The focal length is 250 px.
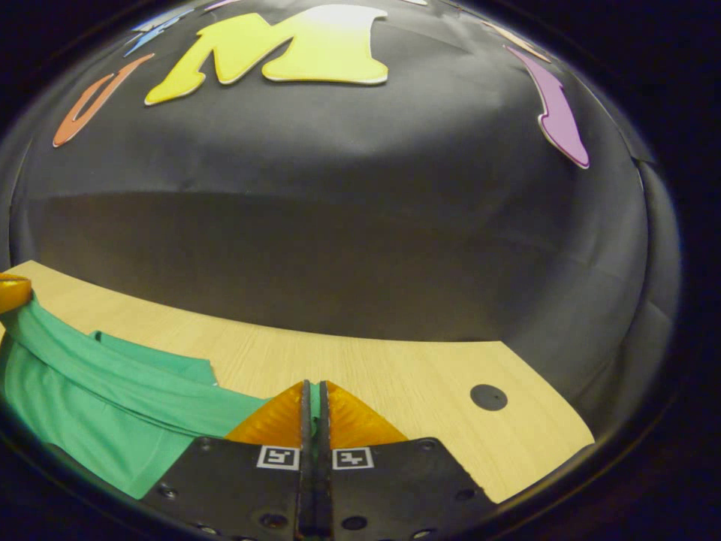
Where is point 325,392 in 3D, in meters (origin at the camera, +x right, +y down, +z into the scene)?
(-0.017, 0.077, 0.117)

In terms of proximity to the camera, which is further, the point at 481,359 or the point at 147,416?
the point at 481,359

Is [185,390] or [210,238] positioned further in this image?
[210,238]

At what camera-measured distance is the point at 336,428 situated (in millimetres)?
81

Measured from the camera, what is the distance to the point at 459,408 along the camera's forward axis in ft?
0.678

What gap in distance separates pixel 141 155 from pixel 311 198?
0.789 ft

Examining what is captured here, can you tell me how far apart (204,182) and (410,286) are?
0.879 feet

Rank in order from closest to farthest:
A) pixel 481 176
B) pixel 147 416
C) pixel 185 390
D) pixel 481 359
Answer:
1. pixel 147 416
2. pixel 185 390
3. pixel 481 176
4. pixel 481 359

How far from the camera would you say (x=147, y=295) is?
247 millimetres

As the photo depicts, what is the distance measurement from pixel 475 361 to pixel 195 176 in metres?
0.451

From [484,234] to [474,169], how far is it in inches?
3.41

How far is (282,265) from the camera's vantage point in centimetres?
25.2

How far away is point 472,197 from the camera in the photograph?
0.784 ft

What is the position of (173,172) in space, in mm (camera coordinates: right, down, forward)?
(-201, -129, 186)

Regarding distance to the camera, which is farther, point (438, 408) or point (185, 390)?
point (438, 408)

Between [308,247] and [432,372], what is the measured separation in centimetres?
22.8

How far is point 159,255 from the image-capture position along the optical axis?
0.222 meters

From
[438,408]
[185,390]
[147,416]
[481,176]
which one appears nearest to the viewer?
[147,416]

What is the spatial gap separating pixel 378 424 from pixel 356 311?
21.0cm

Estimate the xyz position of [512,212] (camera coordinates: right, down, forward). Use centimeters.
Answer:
(19.5, -8.2, 25.1)

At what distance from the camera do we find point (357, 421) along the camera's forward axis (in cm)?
8.8

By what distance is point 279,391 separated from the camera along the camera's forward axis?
19.1 cm

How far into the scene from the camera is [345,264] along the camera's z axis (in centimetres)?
26.1
